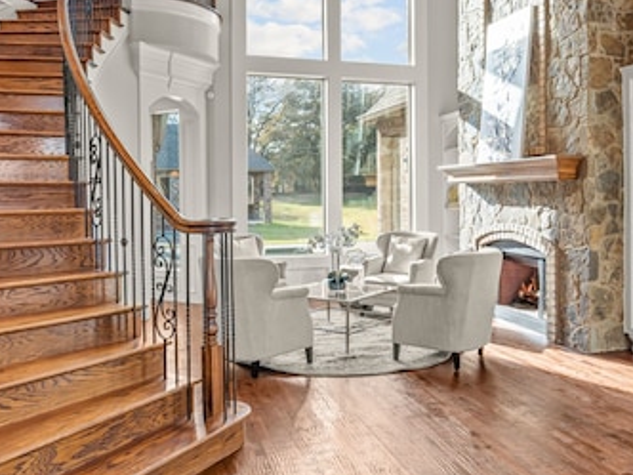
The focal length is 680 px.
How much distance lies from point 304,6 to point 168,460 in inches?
279

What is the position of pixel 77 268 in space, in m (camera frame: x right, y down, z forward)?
(-1.40, 0.17, 4.08)

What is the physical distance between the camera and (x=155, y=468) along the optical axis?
2.93m

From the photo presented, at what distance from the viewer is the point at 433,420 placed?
3.93 meters

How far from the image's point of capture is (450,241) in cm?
919

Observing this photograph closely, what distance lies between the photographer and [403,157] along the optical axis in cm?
938

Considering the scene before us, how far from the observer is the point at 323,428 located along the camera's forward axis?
3865 millimetres

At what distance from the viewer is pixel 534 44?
6056 mm

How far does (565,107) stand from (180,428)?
13.7 feet

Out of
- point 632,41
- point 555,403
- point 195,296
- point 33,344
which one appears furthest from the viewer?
point 195,296

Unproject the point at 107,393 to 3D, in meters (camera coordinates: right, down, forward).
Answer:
(-1.00, 0.75, 3.36)

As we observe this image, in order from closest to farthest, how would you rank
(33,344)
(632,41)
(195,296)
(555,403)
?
(33,344), (555,403), (632,41), (195,296)

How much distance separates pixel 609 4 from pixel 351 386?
12.1 ft

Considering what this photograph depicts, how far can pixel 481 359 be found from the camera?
535 centimetres

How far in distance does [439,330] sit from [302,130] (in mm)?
4493

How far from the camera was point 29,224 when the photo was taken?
13.5 feet

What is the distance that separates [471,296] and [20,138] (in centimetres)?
337

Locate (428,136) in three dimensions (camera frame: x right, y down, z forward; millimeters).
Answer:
(1551, -1402, 9317)

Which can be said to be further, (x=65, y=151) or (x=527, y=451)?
(x=65, y=151)

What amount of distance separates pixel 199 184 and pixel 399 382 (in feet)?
14.5

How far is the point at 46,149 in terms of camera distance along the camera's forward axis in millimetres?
4835

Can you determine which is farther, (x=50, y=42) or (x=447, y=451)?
(x=50, y=42)

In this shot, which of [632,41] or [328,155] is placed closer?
[632,41]
